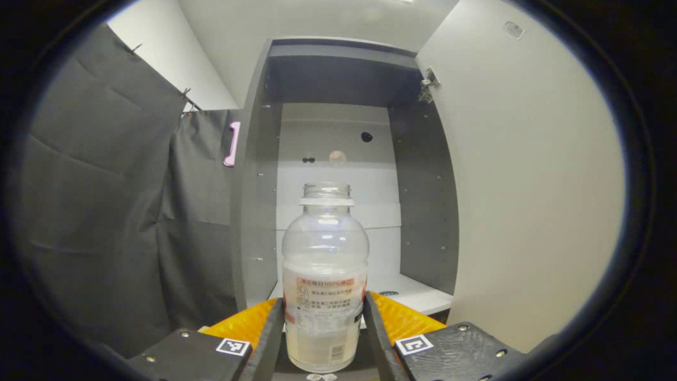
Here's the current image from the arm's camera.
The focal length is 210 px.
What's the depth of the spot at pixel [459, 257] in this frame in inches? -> About 12.1 inches.
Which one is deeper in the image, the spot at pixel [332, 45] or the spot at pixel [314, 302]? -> The spot at pixel [332, 45].
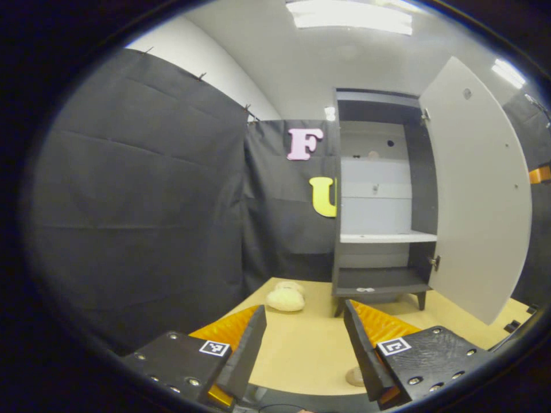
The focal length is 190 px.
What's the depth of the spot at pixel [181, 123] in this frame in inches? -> About 33.9 inches.
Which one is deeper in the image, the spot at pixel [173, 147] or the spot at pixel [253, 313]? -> The spot at pixel [173, 147].
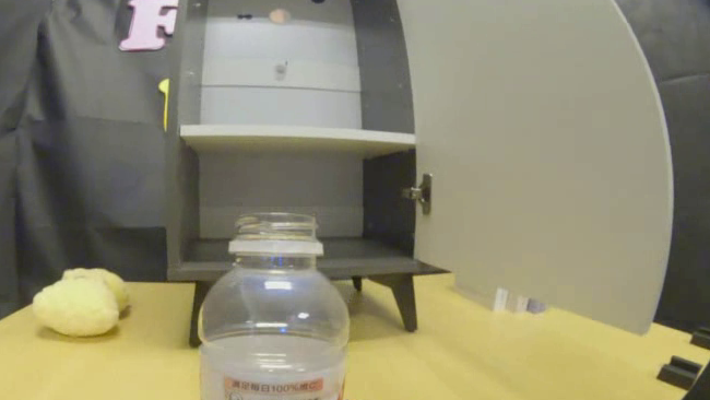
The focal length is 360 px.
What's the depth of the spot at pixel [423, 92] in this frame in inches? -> About 20.6 inches.
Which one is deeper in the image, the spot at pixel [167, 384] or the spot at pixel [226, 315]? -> The spot at pixel [167, 384].
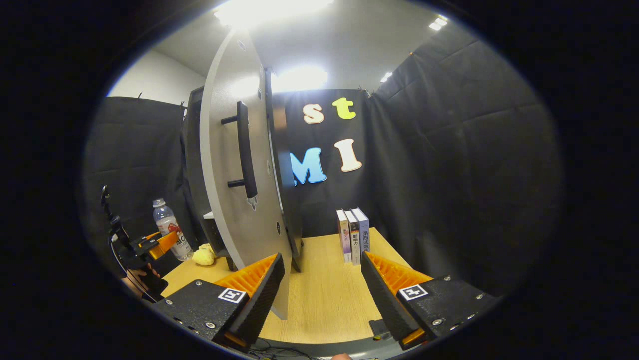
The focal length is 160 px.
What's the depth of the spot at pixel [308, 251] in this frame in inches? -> About 30.8 inches.
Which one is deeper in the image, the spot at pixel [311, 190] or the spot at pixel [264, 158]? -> The spot at pixel [311, 190].
